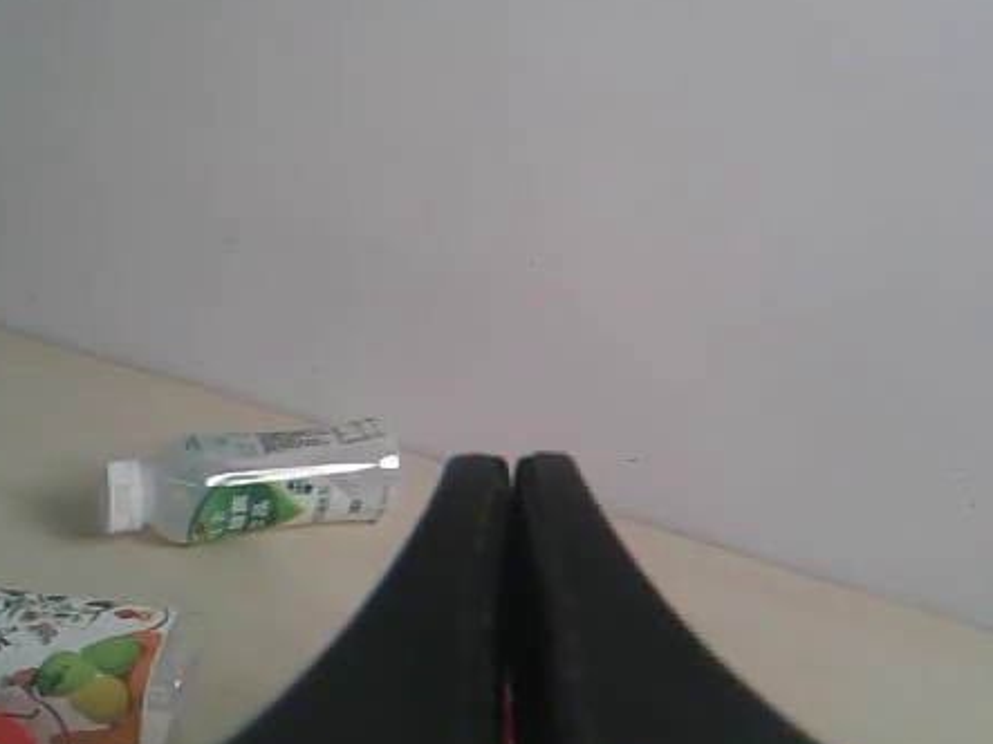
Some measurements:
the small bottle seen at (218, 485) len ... 17.3 centimeters.
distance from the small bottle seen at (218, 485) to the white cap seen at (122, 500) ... 5.3 centimeters.
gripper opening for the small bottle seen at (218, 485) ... 5.6 centimeters.
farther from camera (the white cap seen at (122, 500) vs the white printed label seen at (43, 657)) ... The white cap.
